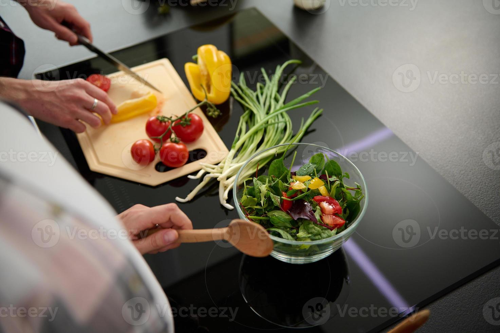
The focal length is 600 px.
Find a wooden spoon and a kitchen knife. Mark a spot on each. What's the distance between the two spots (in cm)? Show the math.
Wooden spoon: at (231, 233), depth ≈ 84.5 cm
Kitchen knife: at (113, 62), depth ≈ 121.4 cm
Gap across the image ≈ 39.3 cm
Depth gap = 121.4 − 84.5 = 36.9 cm
Total distance = √(gap across the image² + depth gap²) = √(39.3² + 36.9²) = 53.9 cm
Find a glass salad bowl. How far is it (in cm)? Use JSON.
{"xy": [300, 160], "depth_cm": 103.1}
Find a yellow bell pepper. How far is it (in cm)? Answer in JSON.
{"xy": [210, 75], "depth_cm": 118.6}
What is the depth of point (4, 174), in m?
0.49
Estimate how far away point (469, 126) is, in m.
1.16
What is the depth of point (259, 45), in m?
1.31
